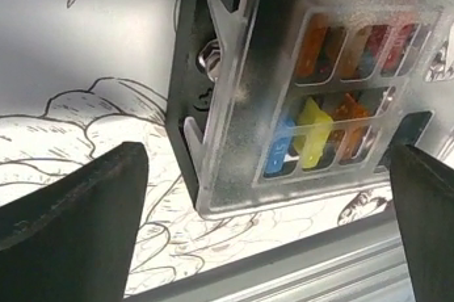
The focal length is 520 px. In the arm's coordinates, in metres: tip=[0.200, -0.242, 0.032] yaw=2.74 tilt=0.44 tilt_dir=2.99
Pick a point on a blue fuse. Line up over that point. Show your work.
Blue fuse: at (277, 155)
Going straight down, the gripper lands at: (252, 152)
Offset right in the image ≈ 0.004 m
Offset up in the image ≈ 0.007 m
Image right, in the arm's axes = (cos(yaw), sin(yaw)) = (cos(2.74), sin(2.74)) = (-0.920, 0.391)
Image up, in the arm's axes = (-sin(yaw), cos(yaw)) = (-0.391, -0.920)
Move = offset right × image right + offset up × image up = 0.004 × (-0.920, 0.391) + 0.007 × (-0.391, -0.920) = (-0.006, -0.005) m
New position = tip + move = (0.200, -0.242) + (-0.006, -0.005) = (0.194, -0.247) m
Length of the move = √((-0.006)² + (-0.005)²) = 0.008 m
Lined up before the move (within 0.02 m)? 0.008 < 0.02, so yes
